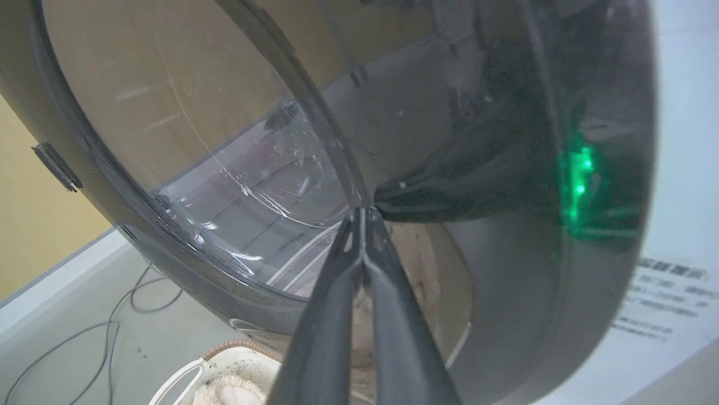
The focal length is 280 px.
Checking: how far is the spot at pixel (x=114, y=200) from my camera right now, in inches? 11.1 inches, roughly.
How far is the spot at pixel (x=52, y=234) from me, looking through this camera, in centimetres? That's 76.0 centimetres.
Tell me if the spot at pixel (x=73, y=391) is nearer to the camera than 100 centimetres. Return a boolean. true
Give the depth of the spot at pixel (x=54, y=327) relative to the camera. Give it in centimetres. It's roughly 69.2 centimetres from the lens.
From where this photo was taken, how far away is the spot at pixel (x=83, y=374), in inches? That's 22.7 inches.
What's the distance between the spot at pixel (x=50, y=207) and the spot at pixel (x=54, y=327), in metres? Looks like 0.331 metres.
